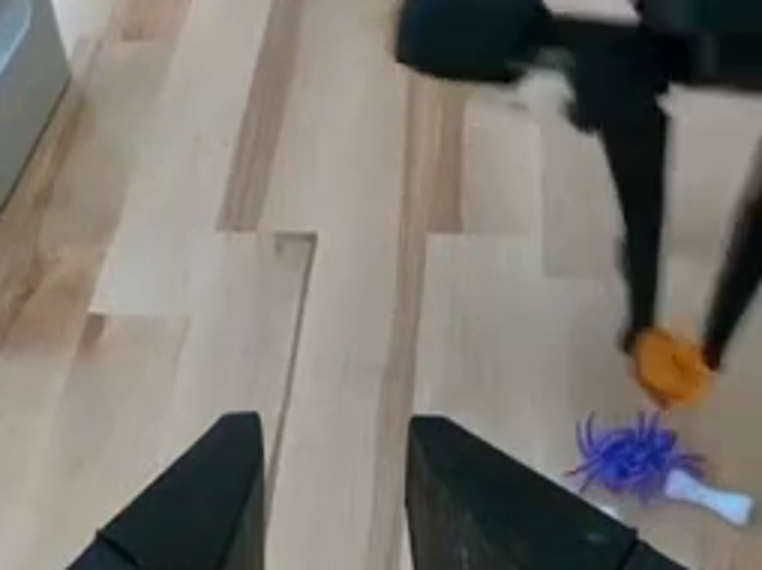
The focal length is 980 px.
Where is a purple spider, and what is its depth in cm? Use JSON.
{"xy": [631, 454], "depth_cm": 30.9}
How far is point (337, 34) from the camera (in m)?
0.469
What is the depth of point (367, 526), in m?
0.311
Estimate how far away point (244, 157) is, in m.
0.428
